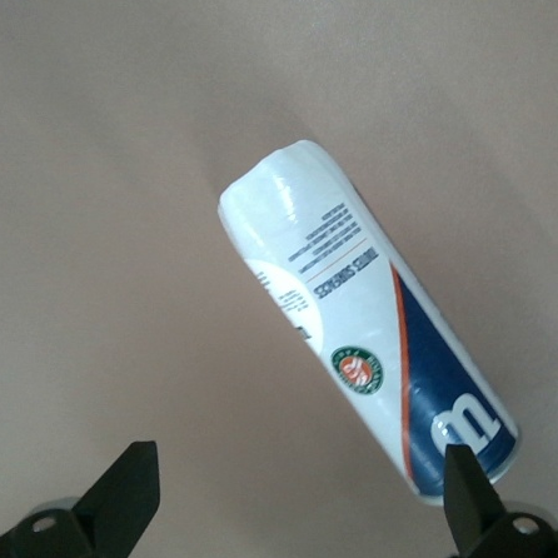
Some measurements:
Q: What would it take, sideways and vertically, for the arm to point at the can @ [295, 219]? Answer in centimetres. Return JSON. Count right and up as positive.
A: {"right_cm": -0.8, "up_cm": 9.0}
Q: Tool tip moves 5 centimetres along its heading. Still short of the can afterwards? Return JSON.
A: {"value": true}
